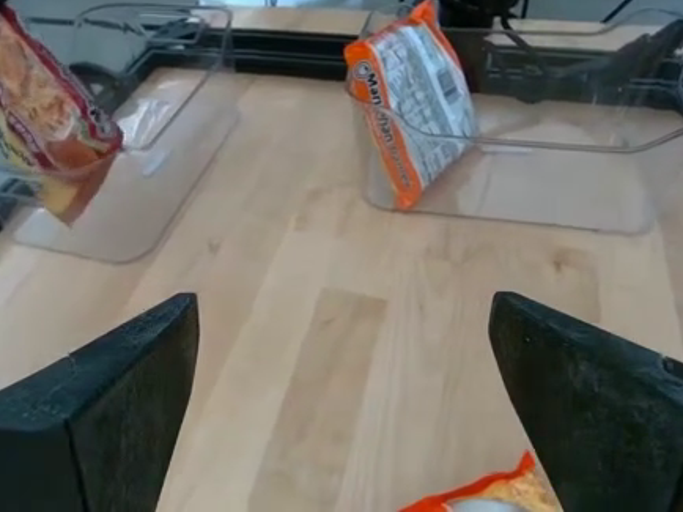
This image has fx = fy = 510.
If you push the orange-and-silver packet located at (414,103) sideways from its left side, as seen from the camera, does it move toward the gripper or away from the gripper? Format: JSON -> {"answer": "away from the gripper"}
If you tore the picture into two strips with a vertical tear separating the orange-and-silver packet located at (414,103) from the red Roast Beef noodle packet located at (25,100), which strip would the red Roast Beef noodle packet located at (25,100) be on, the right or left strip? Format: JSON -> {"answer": "left"}
